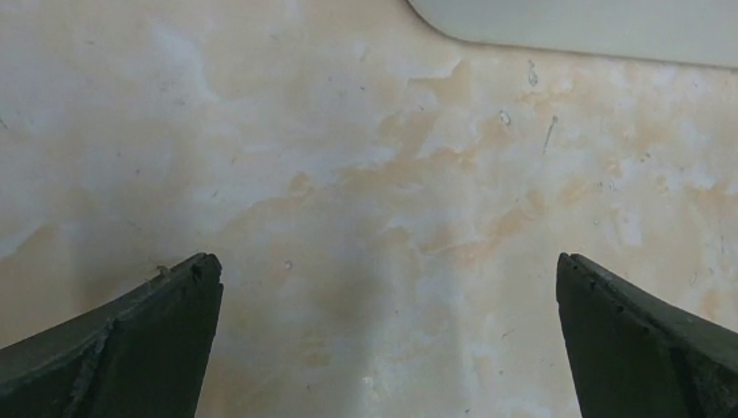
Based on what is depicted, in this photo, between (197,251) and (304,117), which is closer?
(197,251)

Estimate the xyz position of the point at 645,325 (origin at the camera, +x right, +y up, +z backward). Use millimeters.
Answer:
(48, -20, -101)

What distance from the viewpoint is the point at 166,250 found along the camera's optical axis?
0.163 metres

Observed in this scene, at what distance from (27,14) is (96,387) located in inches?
4.62

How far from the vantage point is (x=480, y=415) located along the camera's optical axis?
196 millimetres

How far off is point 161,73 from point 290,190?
51 millimetres

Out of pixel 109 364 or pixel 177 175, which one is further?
pixel 177 175

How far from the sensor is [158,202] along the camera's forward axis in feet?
0.539

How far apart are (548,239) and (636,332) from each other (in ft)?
0.397

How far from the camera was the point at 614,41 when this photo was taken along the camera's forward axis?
226 millimetres

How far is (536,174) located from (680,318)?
0.123 meters

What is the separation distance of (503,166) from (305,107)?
0.258ft

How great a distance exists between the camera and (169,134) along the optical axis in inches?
6.63

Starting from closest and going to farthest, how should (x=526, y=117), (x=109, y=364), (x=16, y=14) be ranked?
(x=109, y=364) → (x=16, y=14) → (x=526, y=117)

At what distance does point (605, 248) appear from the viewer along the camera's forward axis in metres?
0.232

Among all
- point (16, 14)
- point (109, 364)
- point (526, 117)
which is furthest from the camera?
point (526, 117)

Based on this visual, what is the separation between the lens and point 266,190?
17.8cm

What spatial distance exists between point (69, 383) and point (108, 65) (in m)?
0.110

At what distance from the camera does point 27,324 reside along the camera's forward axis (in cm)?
14.7

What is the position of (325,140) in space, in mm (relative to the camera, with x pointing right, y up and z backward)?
(-14, 22, -188)

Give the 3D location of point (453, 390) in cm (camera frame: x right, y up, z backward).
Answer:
(2.8, -6.0, -19.3)

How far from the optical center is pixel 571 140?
23.4 cm

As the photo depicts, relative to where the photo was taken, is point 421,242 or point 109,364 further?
point 421,242
